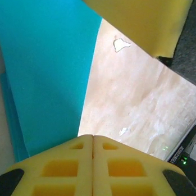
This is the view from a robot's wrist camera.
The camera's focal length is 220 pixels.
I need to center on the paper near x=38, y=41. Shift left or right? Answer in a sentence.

To grasp the paper near x=38, y=41, the jaws have to slide left.

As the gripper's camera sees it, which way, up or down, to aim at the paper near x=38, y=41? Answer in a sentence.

To line up on the paper near x=38, y=41, the camera view shows the gripper should go up.

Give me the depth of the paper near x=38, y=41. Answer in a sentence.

From where the picture was taken, the paper near x=38, y=41 is about 7.2 cm away.

